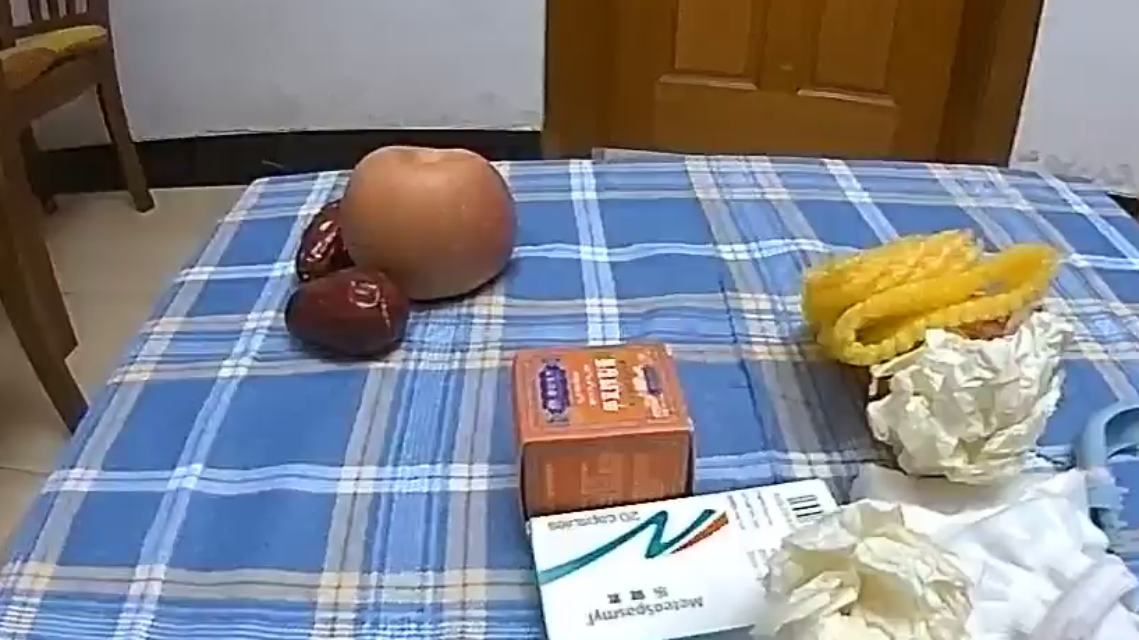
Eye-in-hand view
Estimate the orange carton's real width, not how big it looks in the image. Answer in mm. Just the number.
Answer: 47
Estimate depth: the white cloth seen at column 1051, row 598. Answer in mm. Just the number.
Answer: 207
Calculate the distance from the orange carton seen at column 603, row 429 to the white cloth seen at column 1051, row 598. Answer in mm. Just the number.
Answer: 128
